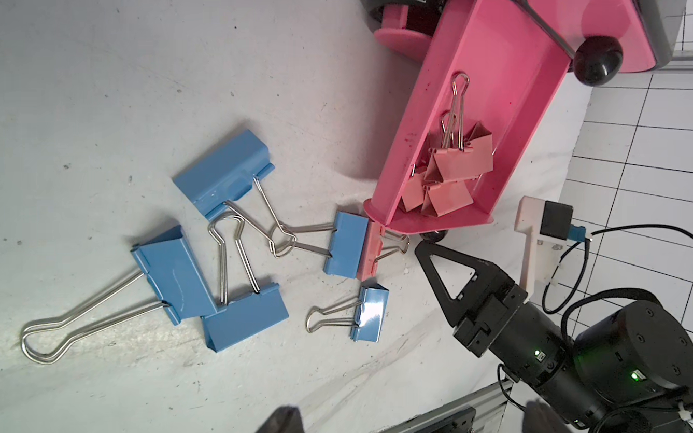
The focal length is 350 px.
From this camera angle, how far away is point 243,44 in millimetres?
222

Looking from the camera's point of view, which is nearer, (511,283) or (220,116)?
(220,116)

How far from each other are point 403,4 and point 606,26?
0.128 meters

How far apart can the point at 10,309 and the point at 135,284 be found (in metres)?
0.047

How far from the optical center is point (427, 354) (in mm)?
471

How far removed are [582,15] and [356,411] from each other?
394mm

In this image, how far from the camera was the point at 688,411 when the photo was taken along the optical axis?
0.695ft

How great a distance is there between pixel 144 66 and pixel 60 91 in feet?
0.117

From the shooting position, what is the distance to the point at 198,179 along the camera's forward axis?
217 mm

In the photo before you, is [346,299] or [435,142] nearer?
[435,142]

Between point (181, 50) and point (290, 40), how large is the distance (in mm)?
68

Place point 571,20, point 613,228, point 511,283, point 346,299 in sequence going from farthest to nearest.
1. point 613,228
2. point 346,299
3. point 511,283
4. point 571,20

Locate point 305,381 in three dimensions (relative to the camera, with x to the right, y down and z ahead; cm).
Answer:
(-3.4, 14.0, 32.4)

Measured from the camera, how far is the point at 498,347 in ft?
0.913

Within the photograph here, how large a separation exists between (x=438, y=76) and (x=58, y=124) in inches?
7.85

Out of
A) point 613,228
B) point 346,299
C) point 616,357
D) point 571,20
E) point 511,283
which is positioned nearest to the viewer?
point 571,20

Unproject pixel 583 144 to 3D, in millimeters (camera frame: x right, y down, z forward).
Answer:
(568, -162, 758)

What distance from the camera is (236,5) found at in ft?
0.704

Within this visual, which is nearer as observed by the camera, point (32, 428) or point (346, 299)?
point (32, 428)

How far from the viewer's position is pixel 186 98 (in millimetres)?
210

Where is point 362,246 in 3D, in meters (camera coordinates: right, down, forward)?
(0.017, 0.025, 0.312)

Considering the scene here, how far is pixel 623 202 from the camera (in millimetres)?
678

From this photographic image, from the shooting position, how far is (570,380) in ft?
0.833
